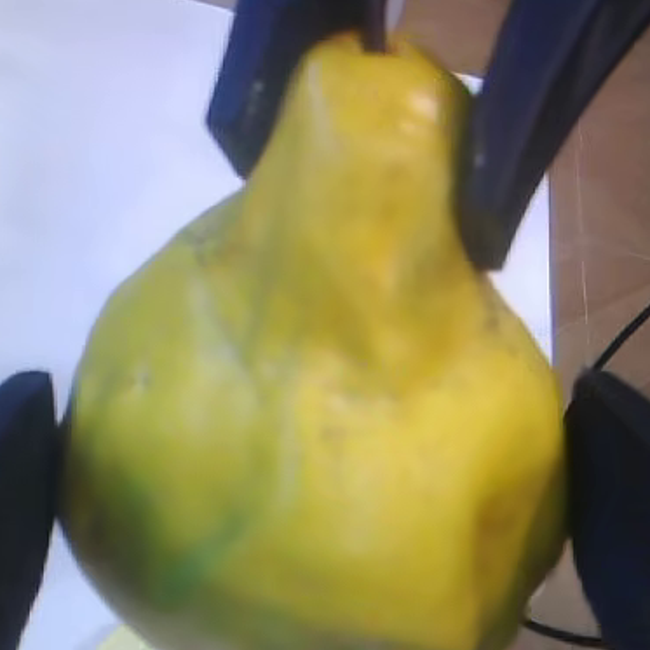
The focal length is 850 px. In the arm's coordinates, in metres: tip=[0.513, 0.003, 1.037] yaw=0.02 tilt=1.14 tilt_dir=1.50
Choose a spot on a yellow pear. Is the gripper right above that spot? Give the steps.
Yellow pear: pixel (316, 464)
Where the gripper would land: (312, 430)
Offset right in the image ≈ -0.005 m
Offset up in the image ≈ -0.018 m
Image right, in the arm's axes = (cos(yaw), sin(yaw)) = (cos(0.02), sin(0.02)) = (1.000, 0.020)
Image up, in the arm's axes = (-sin(yaw), cos(yaw)) = (-0.020, 1.000)
Move = offset right * image right + offset up * image up = -0.005 * (1.000, 0.020) + (-0.018) * (-0.020, 1.000) = (-0.005, -0.018) m
Target = tip + move = (0.513, 0.003) + (-0.005, -0.018) = (0.508, -0.015) m
Length of the move = sqrt((-0.005)^2 + (-0.018)^2) = 0.019 m
Lined up (within 0.02 m)? 0.019 < 0.02, so yes
